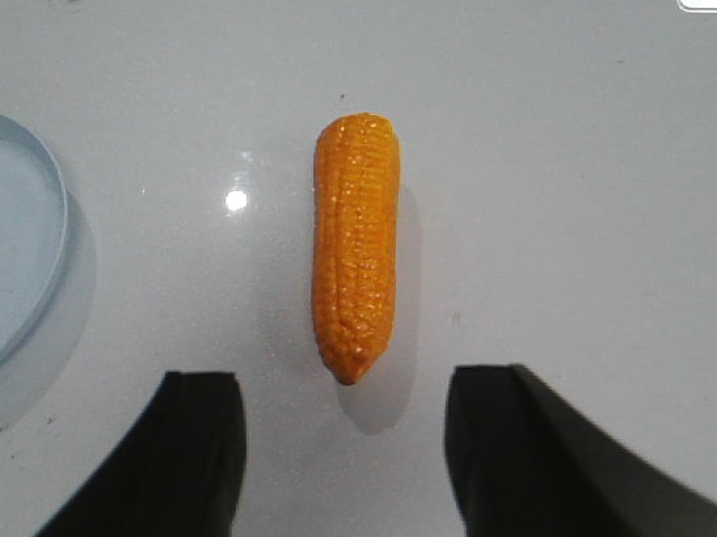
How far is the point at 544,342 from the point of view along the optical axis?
0.32 m

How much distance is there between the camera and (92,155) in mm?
368

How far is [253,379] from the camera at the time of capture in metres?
0.31

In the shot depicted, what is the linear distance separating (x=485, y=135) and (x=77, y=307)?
9.38 inches

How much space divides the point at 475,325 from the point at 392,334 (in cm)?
4.0

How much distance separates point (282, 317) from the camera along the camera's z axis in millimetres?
323

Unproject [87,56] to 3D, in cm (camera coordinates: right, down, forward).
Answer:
(-17.2, -13.4, 39.9)

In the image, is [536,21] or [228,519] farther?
[536,21]

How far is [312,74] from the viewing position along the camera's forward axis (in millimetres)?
387

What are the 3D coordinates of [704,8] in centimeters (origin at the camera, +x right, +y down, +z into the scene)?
(21.0, -15.8, 39.8)

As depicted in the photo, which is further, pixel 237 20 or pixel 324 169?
pixel 237 20

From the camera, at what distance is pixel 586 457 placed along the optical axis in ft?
0.28

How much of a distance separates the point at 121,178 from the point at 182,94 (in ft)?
0.21

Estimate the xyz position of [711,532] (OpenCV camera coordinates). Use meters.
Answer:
(0.038, 0.029, 0.073)

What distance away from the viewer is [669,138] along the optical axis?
0.36 metres

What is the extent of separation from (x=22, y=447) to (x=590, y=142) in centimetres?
32.8

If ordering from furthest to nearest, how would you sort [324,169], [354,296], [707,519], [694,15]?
[694,15]
[324,169]
[354,296]
[707,519]

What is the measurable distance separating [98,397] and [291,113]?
188 mm

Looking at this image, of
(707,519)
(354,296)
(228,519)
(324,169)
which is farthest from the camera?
(324,169)

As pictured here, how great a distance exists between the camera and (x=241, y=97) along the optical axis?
38.2 cm

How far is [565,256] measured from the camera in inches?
13.11

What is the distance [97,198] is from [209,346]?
11.2 cm

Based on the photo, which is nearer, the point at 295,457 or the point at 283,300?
the point at 295,457
